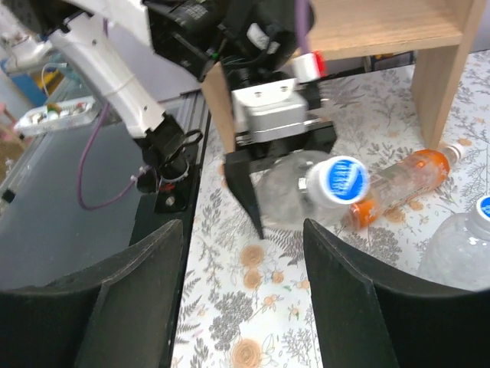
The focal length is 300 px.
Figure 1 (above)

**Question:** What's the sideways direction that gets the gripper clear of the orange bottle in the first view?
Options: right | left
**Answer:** left

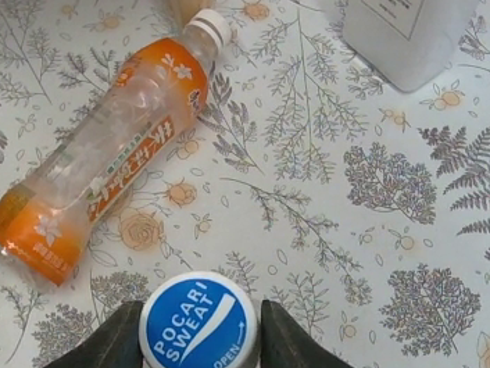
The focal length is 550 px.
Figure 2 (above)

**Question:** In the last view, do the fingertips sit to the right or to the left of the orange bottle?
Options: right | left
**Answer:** right

